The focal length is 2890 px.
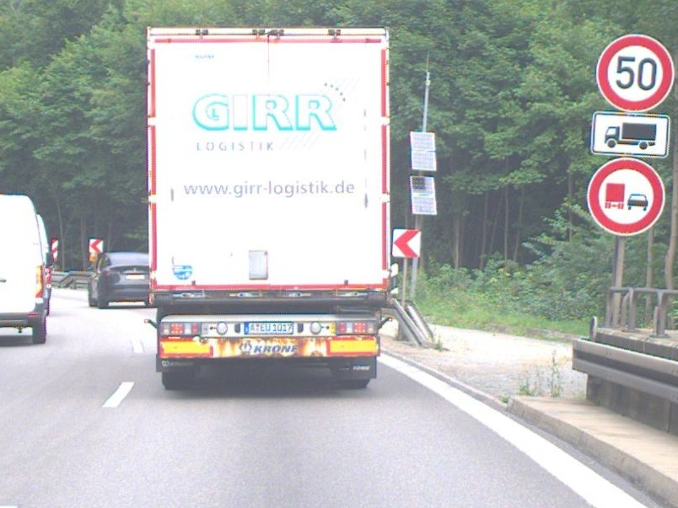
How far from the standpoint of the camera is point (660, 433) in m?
22.2

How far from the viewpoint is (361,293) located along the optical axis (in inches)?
1170

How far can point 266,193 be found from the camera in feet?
97.6

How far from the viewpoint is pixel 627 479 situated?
19.2 meters

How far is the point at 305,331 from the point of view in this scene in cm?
3018

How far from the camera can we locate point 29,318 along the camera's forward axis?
4930 centimetres

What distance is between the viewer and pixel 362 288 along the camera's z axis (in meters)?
29.8

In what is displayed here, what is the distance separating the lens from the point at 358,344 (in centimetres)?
3007
